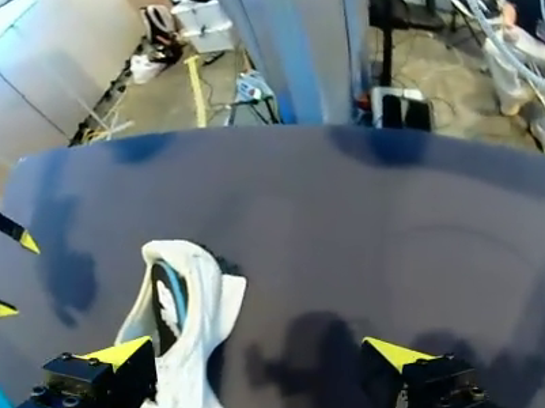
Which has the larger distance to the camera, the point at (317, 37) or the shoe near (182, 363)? the point at (317, 37)
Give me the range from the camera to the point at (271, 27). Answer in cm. around 56.6 centimeters
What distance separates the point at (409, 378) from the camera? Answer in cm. around 6.5 centimeters
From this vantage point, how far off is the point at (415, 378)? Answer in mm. around 65 millimeters
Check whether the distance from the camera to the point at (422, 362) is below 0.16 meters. yep
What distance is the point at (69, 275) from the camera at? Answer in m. around 0.408 meters
